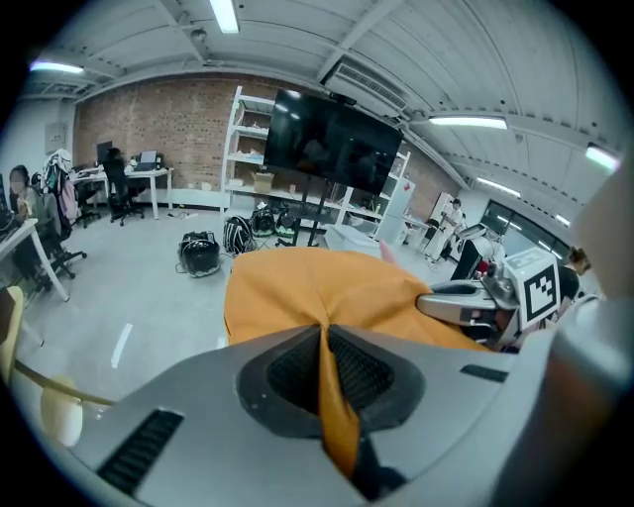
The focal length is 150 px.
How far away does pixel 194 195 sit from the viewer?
216.1cm

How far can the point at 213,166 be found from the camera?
207.1 cm

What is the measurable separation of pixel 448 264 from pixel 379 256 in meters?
3.33

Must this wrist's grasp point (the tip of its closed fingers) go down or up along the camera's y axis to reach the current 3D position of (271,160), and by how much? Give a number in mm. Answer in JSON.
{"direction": "up", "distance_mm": 884}

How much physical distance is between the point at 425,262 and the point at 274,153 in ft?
11.80

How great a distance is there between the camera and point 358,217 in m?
2.92

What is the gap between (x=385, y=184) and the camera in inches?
113.16

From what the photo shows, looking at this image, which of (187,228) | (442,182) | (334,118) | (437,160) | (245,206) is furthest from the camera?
(442,182)

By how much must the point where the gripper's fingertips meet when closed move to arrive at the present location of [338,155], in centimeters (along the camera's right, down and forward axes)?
(16.4, -94.1, 112.0)

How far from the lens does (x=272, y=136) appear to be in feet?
3.52

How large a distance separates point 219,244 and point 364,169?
183.0 cm

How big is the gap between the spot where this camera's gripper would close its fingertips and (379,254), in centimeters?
194.6

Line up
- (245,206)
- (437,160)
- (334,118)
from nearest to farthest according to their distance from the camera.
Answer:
(334,118), (245,206), (437,160)

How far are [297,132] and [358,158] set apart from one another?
23.52 inches

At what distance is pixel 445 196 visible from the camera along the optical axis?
142.42 inches

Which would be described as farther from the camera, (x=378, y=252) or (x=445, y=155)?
(x=445, y=155)

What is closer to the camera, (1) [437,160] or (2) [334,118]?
(2) [334,118]

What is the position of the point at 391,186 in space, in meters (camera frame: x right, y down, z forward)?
(1.449, -1.330, 2.705)

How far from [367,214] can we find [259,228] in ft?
6.32

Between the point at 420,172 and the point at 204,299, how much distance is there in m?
4.87

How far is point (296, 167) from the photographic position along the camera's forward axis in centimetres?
126.2

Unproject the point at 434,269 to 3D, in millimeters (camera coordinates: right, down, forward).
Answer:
(2559, 382, 2865)

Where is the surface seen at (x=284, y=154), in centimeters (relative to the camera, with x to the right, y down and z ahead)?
(-30.8, -87.2, 118.1)

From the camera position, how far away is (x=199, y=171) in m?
2.01

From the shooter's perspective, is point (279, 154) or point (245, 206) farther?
point (245, 206)

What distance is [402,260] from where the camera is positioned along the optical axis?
2.76 metres

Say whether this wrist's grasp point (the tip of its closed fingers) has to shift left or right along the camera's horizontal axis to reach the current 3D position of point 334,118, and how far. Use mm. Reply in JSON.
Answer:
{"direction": "right", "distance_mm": 119}
